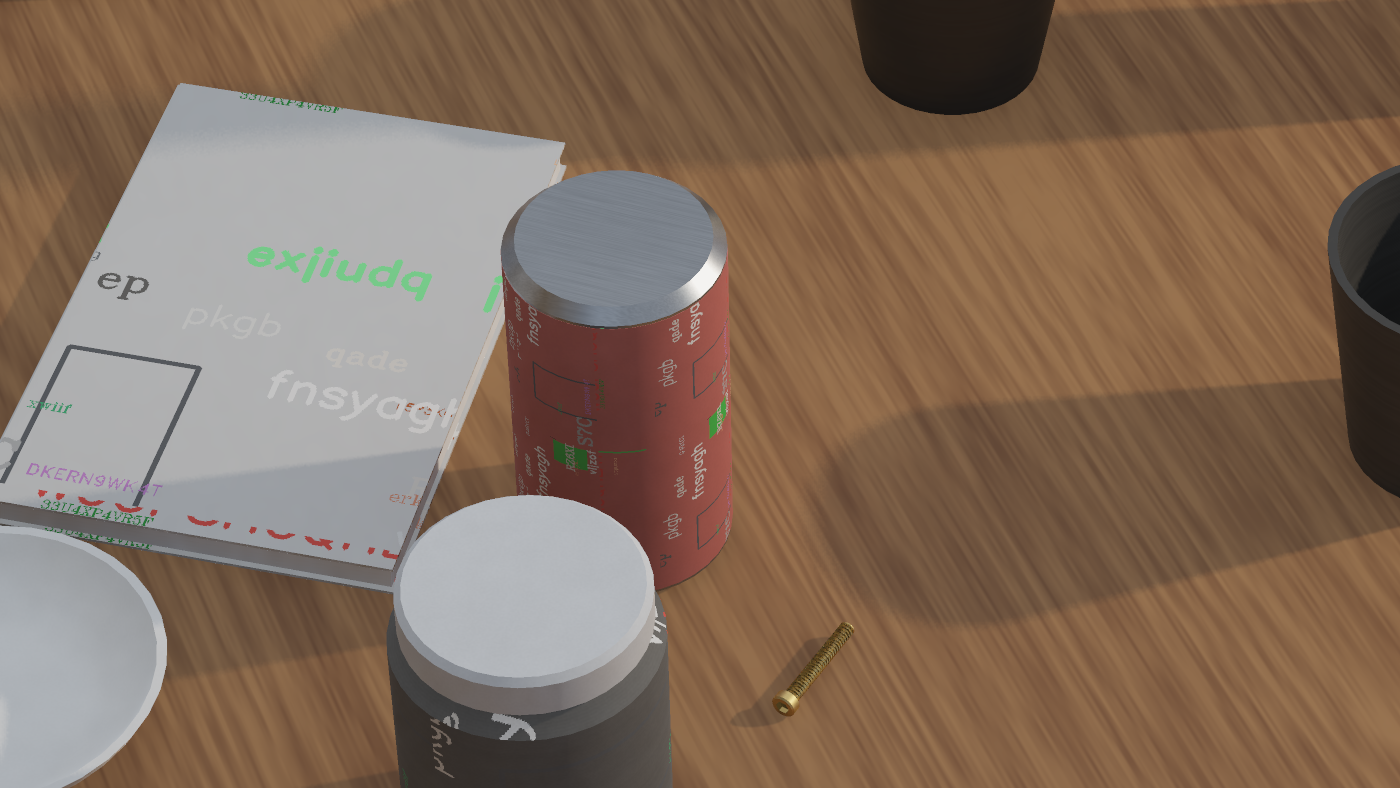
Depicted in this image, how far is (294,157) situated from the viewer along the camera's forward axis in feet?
4.94

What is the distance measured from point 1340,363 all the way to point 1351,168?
13.3 cm

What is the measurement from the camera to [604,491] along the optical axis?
52.81 inches

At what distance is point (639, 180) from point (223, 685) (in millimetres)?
197

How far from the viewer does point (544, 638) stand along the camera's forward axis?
1216mm

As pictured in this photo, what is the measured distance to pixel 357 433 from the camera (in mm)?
1414

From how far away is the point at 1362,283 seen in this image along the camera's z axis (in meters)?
1.40

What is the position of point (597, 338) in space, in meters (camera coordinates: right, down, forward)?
(-0.029, -0.016, 1.296)

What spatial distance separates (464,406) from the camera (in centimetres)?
143.6

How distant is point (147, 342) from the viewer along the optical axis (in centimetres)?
144.5

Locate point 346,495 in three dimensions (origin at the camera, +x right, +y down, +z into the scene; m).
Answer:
(-0.109, 0.031, 1.395)

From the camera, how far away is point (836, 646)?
1.35 metres

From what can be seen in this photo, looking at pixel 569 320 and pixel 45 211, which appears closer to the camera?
pixel 569 320

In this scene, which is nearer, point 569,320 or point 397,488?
point 569,320

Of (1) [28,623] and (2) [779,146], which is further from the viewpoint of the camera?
(2) [779,146]

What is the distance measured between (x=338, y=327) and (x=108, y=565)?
13.1cm

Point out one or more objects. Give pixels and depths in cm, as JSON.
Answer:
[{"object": "can", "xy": [624, 360], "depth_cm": 130.2}, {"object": "jar", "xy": [529, 652], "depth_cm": 121.3}]

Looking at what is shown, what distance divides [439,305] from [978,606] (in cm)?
20.9
